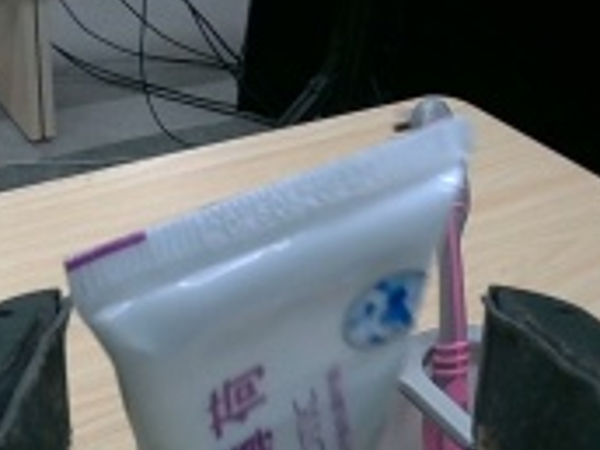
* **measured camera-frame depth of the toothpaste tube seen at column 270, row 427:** 96 mm
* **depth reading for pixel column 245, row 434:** 95 mm
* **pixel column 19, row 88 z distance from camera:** 1689 mm
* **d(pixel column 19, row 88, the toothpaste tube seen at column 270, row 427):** 1747 mm
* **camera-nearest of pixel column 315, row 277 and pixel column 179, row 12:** Pixel column 315, row 277
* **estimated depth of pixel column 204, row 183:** 459 mm
